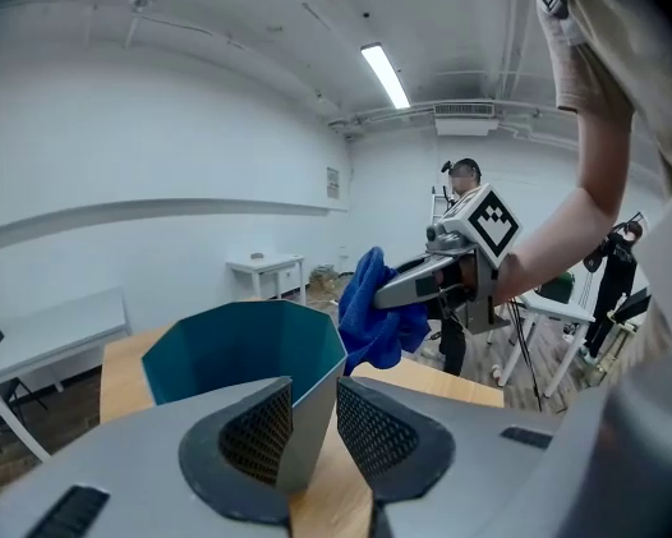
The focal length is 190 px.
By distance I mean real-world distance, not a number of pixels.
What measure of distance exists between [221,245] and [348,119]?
3.03 m

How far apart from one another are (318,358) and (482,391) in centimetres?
53.8

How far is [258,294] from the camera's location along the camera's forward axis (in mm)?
1957

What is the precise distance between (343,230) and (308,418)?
4.24 meters

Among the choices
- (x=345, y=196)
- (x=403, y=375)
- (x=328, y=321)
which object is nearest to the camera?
(x=328, y=321)

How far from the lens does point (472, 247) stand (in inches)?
7.09

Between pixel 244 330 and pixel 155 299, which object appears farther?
pixel 155 299

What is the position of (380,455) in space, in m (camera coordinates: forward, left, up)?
(0.066, -0.023, -0.086)

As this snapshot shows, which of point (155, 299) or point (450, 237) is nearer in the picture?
point (450, 237)

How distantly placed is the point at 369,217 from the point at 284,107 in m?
2.60

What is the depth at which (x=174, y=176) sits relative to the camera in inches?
55.40

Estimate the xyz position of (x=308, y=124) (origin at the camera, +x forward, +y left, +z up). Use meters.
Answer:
(2.852, 0.406, 2.443)

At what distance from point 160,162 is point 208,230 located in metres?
0.87

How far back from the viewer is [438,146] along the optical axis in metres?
3.17

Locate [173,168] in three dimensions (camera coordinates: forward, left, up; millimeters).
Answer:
(1379, 1523, 1017)

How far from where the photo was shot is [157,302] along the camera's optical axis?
4.828ft

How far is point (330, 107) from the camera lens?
2803 millimetres

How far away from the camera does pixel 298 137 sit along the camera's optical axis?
106.64 inches

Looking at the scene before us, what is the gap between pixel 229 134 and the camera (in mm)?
1797

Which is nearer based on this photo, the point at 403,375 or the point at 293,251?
the point at 403,375

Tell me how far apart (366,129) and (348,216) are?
6.267 ft

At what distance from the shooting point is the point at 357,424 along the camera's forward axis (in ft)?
0.28

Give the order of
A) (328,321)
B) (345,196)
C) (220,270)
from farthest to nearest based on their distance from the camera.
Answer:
1. (345,196)
2. (220,270)
3. (328,321)
